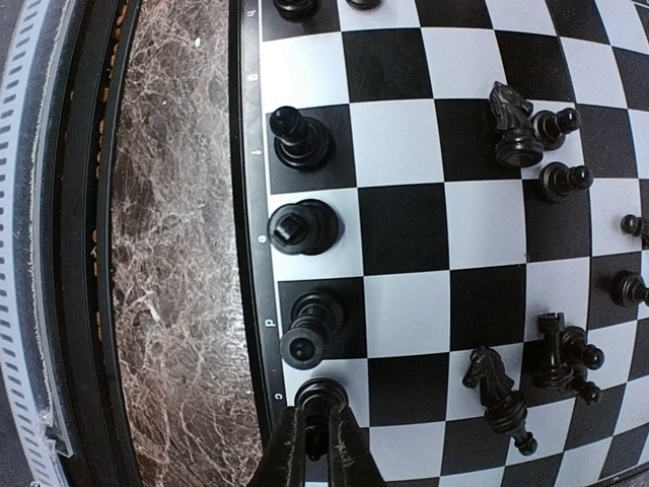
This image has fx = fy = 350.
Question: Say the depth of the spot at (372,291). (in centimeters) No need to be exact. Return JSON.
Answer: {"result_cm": 12}

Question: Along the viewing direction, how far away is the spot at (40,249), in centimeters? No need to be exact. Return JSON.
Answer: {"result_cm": 16}

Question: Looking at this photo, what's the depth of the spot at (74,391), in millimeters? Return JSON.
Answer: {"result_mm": 166}

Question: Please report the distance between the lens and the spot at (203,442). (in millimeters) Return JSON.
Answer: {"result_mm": 156}

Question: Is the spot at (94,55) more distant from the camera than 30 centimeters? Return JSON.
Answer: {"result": false}

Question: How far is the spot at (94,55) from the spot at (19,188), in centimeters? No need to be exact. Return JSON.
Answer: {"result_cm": 9}

